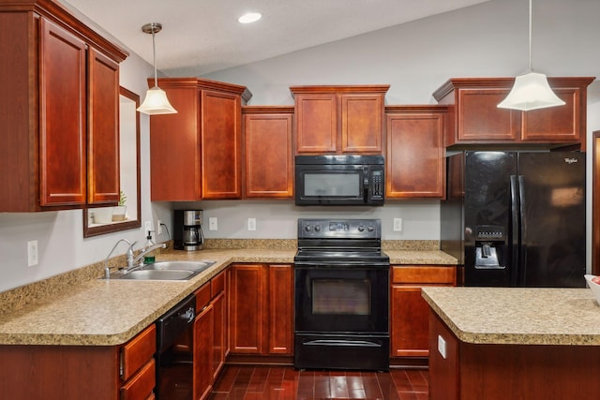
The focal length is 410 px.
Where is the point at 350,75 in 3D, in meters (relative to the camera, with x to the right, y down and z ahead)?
(0.45, -1.12, 3.69)

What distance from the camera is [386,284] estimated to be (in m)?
3.11

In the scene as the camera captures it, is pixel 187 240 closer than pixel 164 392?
No

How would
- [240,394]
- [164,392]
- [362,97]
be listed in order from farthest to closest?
1. [362,97]
2. [240,394]
3. [164,392]

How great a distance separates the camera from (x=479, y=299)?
6.11 ft

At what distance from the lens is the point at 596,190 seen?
411 centimetres

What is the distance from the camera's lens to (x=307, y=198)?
11.1ft

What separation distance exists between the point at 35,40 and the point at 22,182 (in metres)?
0.51

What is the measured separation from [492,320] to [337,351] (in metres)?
1.78

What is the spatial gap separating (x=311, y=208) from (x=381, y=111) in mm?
1042

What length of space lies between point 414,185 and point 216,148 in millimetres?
1648

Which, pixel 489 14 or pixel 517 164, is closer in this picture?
pixel 517 164

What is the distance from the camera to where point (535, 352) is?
5.01 ft

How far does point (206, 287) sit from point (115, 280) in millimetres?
524

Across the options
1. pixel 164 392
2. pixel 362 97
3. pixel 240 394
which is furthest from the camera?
pixel 362 97

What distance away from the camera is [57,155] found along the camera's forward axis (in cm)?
157

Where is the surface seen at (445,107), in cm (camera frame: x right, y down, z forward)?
(118, -75, 333)

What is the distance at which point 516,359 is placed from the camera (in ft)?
5.03

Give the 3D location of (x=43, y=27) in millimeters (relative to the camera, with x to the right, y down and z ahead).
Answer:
(-931, -626, 1488)

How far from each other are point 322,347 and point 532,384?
70.5 inches

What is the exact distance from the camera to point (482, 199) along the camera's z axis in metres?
2.98

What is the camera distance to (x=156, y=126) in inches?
125

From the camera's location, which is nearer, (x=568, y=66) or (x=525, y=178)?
(x=525, y=178)
